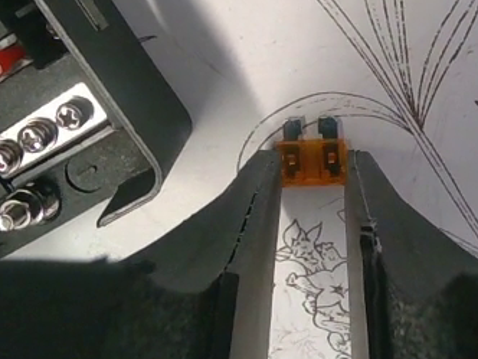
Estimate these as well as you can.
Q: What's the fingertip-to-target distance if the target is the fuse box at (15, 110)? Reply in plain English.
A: approx 6.8 centimeters
